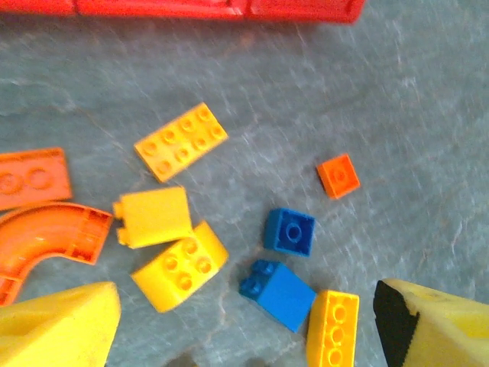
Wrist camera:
If you counted objects on each side of the photo's vertical midline, which side's count, right or left, would leave out the orange plate at column 33, row 175?
Right.
If the image were spun half a turn in its own plane, would the blue lego at column 272, row 286 lie to the left or right of the yellow lego at column 192, row 260?
Left.
If you reflected this image in a mirror held along its bottom edge, would the reflection show the yellow lego at column 192, row 260 to the left or right of the blue lego at column 272, row 286?
Left.
